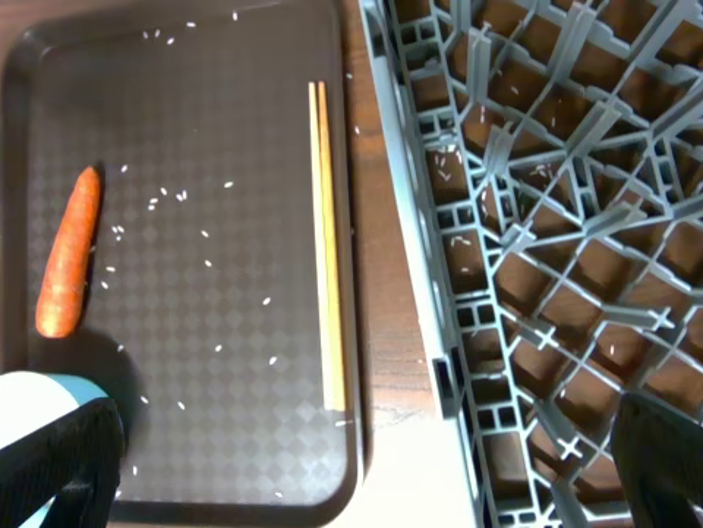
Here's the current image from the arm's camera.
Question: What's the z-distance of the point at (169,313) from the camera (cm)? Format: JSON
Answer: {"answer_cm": 37.7}

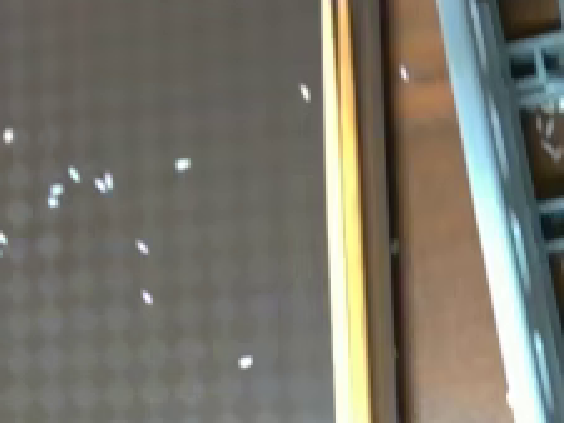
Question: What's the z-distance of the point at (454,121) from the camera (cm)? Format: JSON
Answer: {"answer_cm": 34.5}

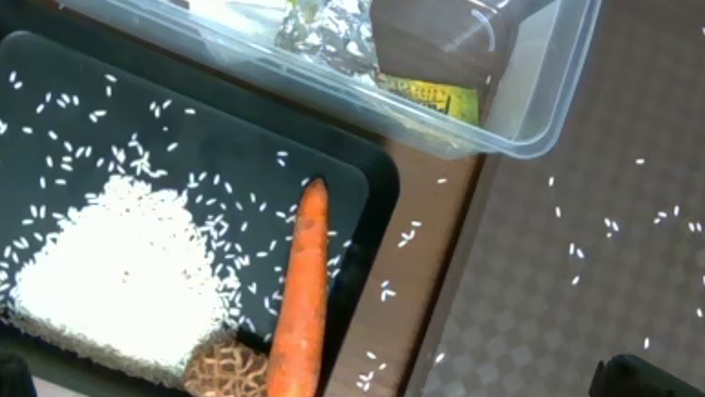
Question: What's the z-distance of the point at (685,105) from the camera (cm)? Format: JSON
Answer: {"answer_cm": 43.2}

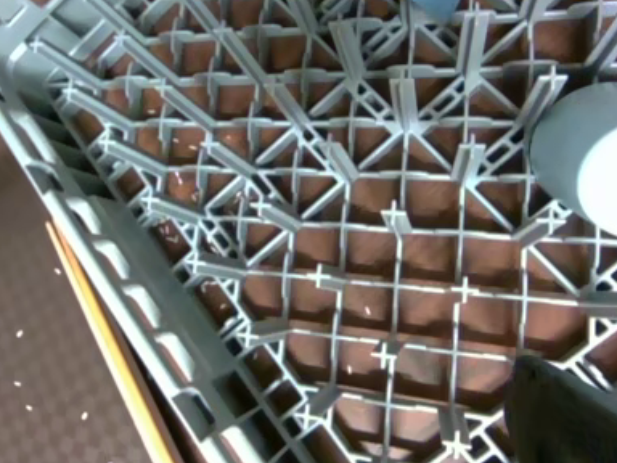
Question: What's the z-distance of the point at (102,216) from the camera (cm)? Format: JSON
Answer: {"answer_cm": 36.3}

